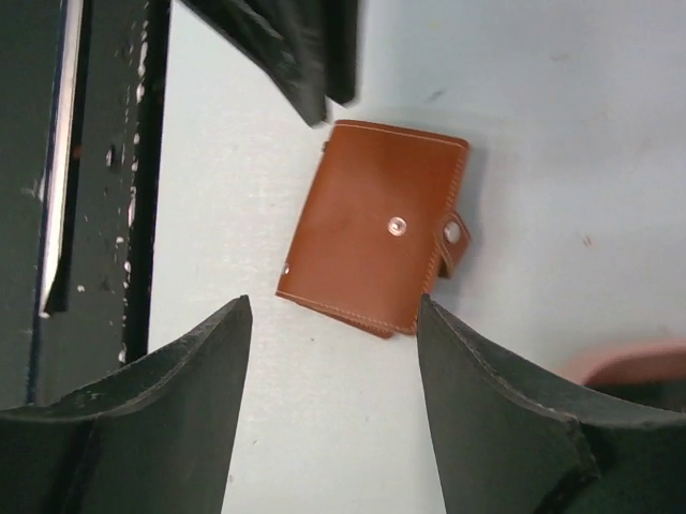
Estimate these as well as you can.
In this picture, how far from the camera is the spot at pixel x=44, y=51, in inches?
11.8 in
What's nearer the camera in this picture, the spot at pixel x=337, y=227 or the spot at pixel x=83, y=24?
The spot at pixel x=337, y=227
Measured from the camera, is the spot at pixel x=151, y=196 farther than the spot at pixel x=553, y=387? (yes/no)
Yes
The spot at pixel x=83, y=24 to the spot at pixel x=44, y=51, how far, in inches?
1.2 in
how far away is the spot at pixel x=356, y=217 from the camera in this shot
Measure in inches.
9.6 in
